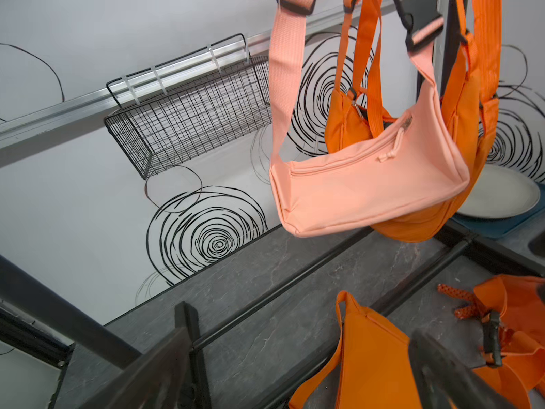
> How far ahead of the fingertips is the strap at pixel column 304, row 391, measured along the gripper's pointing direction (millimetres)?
122 millimetres.
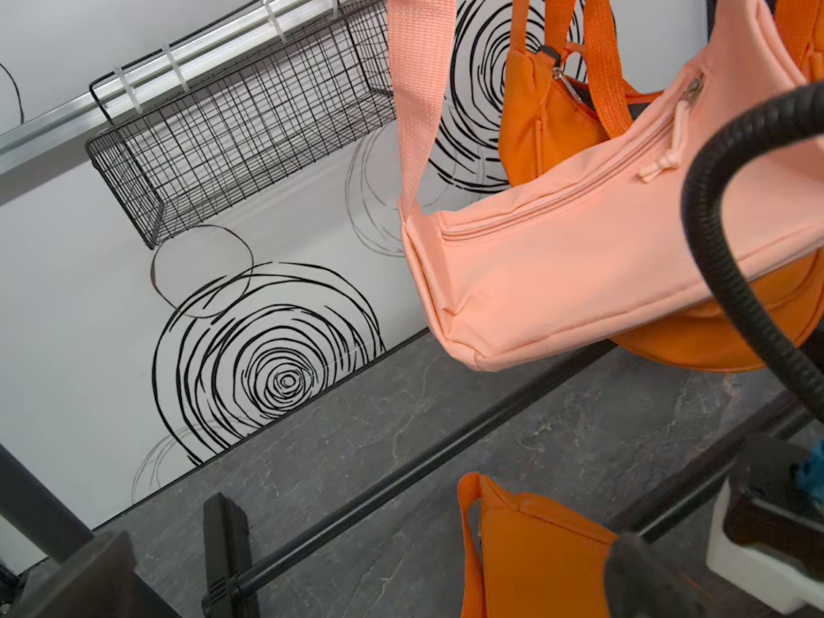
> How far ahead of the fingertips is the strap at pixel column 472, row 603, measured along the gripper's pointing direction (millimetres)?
150 millimetres.
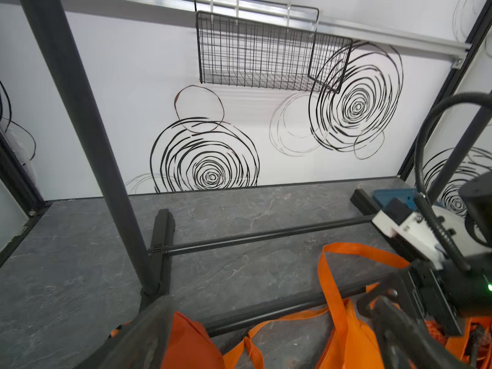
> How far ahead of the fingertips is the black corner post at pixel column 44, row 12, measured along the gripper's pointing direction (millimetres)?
119 millimetres.
